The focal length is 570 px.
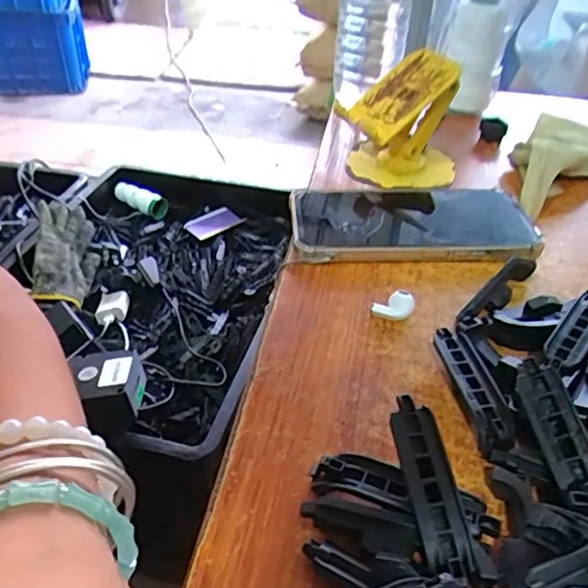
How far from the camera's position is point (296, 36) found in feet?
7.11

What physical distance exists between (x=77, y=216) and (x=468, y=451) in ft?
2.63

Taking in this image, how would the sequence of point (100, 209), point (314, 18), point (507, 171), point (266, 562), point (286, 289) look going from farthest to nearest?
point (314, 18), point (100, 209), point (507, 171), point (286, 289), point (266, 562)

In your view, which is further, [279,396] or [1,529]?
[279,396]

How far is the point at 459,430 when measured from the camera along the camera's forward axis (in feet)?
0.91

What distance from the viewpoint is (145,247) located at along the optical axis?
98.5 cm

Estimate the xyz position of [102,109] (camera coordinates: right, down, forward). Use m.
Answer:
(-0.715, -0.686, 2.128)

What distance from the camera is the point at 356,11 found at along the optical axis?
1.808 ft

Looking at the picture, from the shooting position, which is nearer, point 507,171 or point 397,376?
point 397,376

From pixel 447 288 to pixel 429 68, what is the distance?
0.649 feet

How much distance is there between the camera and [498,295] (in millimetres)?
347

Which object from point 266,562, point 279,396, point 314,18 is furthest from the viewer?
point 314,18

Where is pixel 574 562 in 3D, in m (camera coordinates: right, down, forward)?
(0.096, 0.092, 0.196)

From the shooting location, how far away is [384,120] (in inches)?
17.48

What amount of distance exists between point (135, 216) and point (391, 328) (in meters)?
0.79

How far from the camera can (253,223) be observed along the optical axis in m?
1.04

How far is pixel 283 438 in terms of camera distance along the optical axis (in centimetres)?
27.1

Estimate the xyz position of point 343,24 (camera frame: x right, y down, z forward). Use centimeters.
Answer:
(4.9, -26.6, 56.5)

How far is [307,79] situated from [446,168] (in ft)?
5.50

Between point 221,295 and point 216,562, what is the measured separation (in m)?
0.67

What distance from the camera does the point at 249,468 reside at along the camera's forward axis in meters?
0.26

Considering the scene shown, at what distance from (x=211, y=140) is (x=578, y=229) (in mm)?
1629

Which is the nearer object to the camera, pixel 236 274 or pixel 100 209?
pixel 236 274
